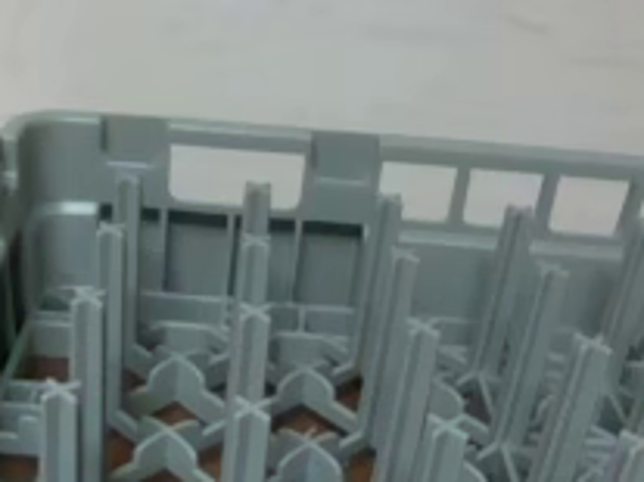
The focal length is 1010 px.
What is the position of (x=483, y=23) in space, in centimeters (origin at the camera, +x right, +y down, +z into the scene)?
(8.6, -11.8, 58.9)

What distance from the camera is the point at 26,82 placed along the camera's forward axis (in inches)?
22.81

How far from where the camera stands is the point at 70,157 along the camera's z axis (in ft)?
1.495

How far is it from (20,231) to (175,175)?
0.083 metres

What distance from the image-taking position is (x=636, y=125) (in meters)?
0.620

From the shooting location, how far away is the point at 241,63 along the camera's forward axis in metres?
0.585

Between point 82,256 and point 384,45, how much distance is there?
221mm

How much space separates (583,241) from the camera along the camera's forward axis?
48.1 cm

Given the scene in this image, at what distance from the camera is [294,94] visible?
1.954 ft

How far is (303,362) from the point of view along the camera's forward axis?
18.15 inches

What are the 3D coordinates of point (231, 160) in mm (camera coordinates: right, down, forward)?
(-43, -36, 468)

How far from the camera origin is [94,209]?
466 mm

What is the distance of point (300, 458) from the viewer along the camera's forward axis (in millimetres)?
370

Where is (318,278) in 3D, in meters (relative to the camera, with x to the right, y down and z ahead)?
(-0.003, 0.018, 0.482)

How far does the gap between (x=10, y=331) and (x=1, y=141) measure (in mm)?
79

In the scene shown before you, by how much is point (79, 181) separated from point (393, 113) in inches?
8.38
